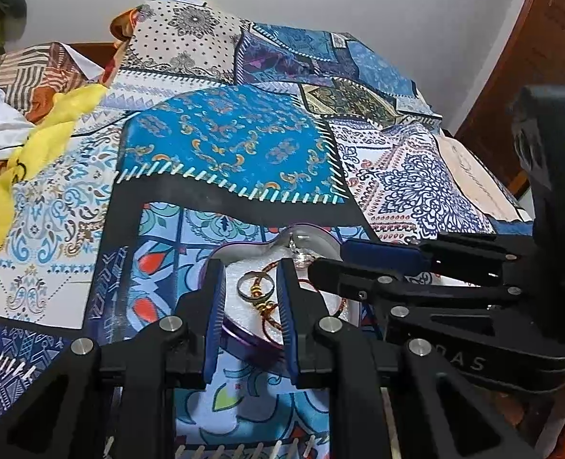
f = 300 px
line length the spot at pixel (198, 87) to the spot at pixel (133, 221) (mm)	367
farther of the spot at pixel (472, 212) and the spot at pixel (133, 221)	spot at pixel (472, 212)
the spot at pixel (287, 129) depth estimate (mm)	316
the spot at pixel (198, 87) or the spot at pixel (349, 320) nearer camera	spot at pixel (349, 320)
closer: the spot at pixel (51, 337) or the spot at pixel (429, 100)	spot at pixel (51, 337)
